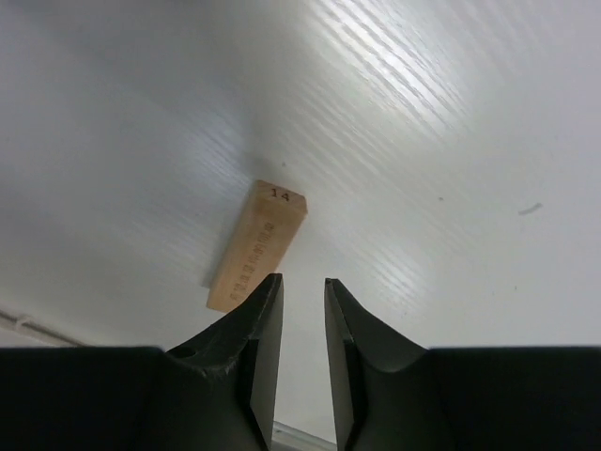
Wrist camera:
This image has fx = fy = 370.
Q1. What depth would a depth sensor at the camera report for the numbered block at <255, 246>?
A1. approximately 17.2 cm

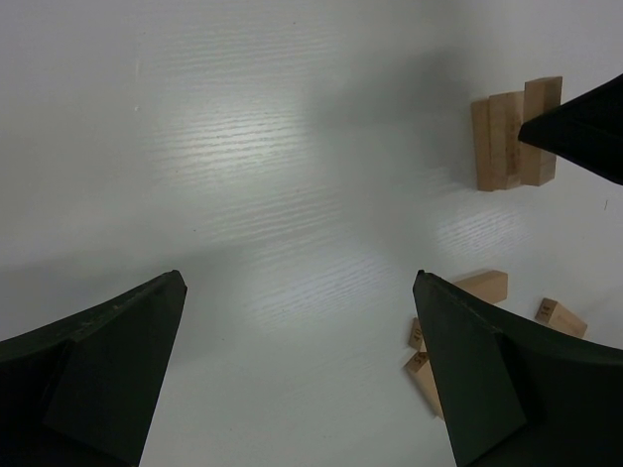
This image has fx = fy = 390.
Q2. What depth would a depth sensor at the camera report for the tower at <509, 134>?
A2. approximately 29.8 cm

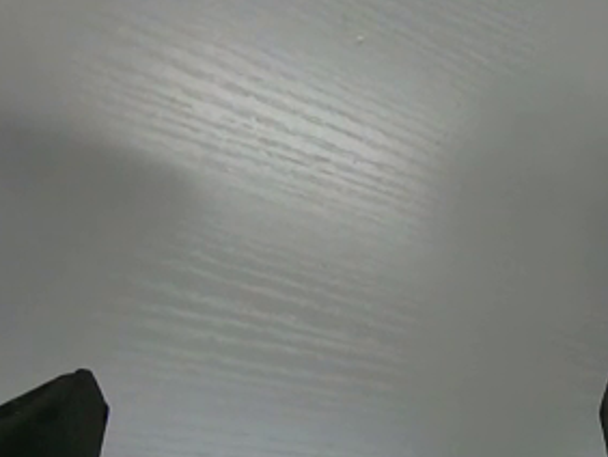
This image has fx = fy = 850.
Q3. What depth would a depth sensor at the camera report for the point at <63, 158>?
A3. approximately 24.3 cm

